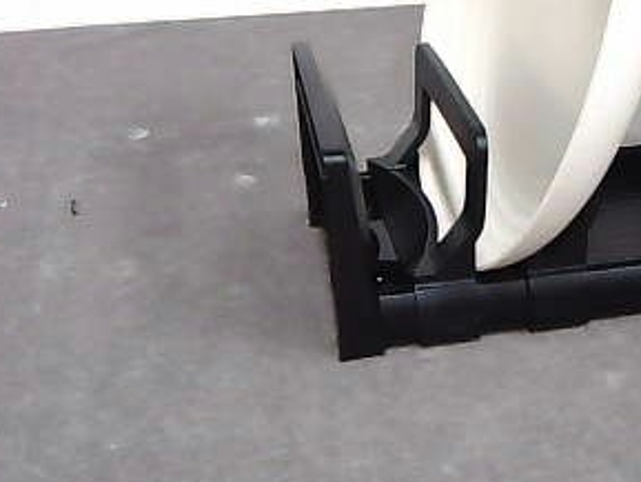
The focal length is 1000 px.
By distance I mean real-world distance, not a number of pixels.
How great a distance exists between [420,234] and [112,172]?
18.3 cm

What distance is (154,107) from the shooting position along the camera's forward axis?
0.580 metres

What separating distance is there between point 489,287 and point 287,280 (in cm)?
9.0

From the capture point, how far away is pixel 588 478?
0.293m

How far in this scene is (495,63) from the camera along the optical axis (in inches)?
16.46

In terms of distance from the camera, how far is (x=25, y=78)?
629 mm

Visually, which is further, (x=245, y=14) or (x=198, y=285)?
(x=245, y=14)

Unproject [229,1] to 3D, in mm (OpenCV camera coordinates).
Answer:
(-59, -161, 722)

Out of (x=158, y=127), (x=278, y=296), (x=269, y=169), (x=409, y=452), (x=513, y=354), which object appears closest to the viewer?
(x=409, y=452)

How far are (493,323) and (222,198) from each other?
0.540 ft

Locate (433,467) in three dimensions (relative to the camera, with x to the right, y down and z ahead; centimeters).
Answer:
(3.4, 7.0, 30.5)

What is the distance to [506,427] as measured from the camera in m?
0.318

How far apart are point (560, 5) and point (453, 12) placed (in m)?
0.066

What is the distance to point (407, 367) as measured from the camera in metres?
0.351

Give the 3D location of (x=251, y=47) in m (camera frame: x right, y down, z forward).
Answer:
(-0.041, -0.120, 0.660)

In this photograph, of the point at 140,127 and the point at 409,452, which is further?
the point at 140,127

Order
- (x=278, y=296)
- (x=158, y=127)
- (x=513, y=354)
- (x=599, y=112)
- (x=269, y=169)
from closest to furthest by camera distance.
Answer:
(x=599, y=112) < (x=513, y=354) < (x=278, y=296) < (x=269, y=169) < (x=158, y=127)

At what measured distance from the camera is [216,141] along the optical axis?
0.536 m

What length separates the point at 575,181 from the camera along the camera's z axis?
306 millimetres

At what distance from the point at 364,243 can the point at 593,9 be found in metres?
0.115

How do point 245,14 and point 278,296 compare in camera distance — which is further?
point 245,14

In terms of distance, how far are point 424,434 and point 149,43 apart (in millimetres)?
425

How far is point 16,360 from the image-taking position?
1.228ft
